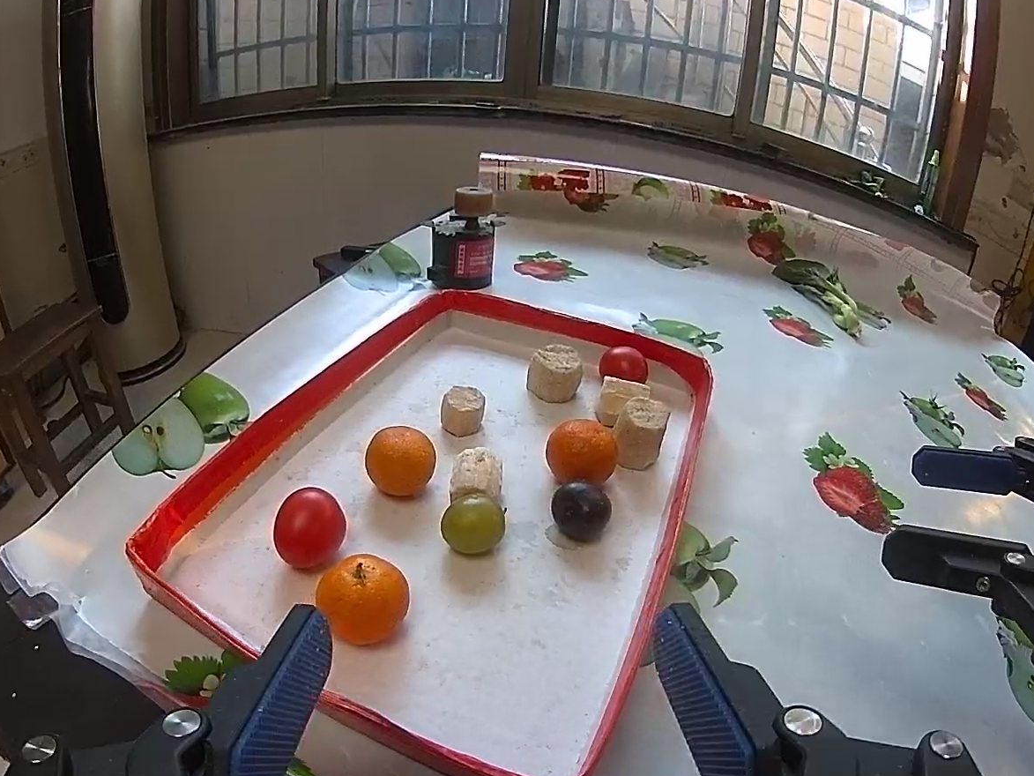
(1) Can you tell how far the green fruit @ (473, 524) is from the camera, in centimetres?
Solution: approximately 23.0 centimetres
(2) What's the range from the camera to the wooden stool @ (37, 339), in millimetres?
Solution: approximately 1044 millimetres
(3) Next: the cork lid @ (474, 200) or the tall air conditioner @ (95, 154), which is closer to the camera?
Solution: the cork lid
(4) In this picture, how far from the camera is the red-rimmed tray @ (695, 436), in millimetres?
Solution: approximately 287 millimetres
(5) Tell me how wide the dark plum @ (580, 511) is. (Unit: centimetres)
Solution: approximately 2.7 centimetres
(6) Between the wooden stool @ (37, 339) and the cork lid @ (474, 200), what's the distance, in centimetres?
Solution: approximately 134.8 centimetres
